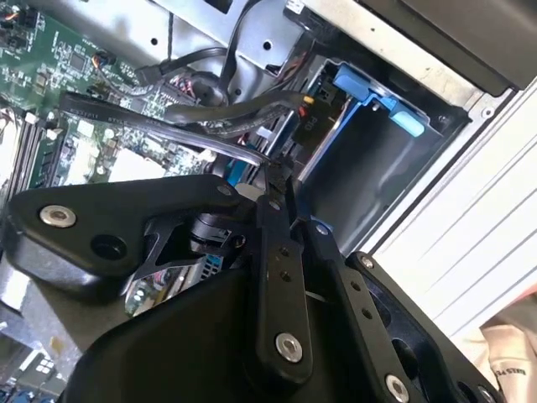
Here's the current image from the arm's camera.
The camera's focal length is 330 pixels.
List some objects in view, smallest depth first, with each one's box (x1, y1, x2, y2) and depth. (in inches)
- blue plastic latch: [333, 65, 429, 137], 5.7 in
- black connector plug: [134, 65, 163, 86], 10.1 in
- black connector plug: [16, 8, 39, 29], 10.4 in
- black connector plug: [95, 50, 117, 66], 10.6 in
- green circuit board: [0, 0, 205, 191], 11.1 in
- beige cloth: [454, 296, 537, 403], 20.4 in

